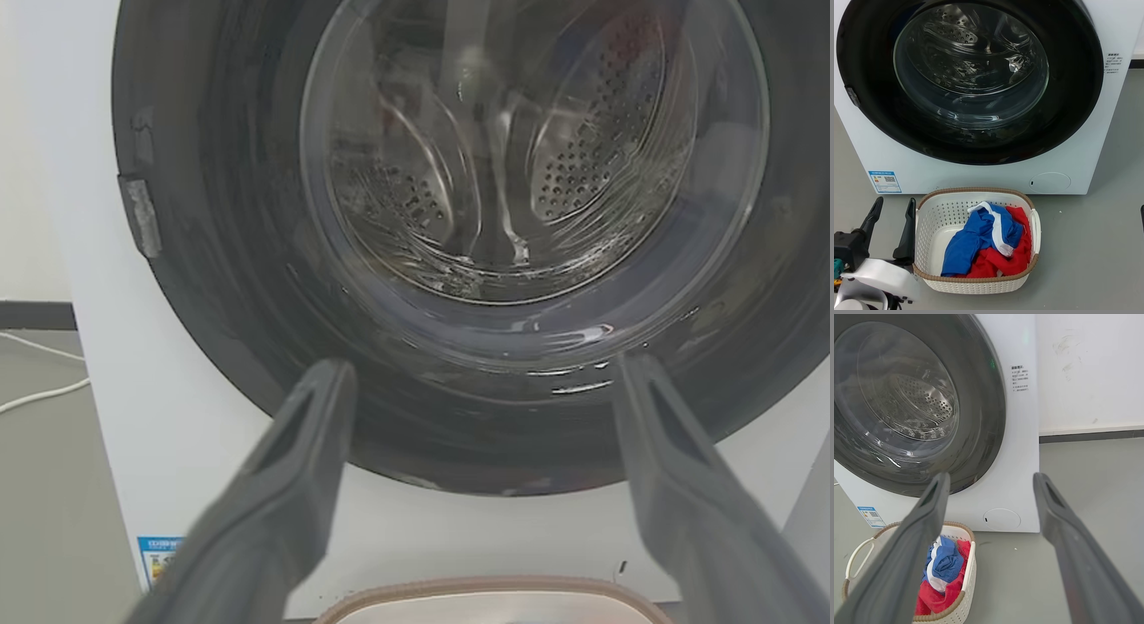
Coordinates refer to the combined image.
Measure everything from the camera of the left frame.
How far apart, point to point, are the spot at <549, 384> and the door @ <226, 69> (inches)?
11.5

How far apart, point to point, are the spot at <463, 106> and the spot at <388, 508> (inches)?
13.1

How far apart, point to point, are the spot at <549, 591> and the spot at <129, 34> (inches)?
19.1

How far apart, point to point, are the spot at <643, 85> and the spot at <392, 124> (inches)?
6.8

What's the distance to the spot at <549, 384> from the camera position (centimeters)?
47.5

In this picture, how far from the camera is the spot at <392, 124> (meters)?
0.449

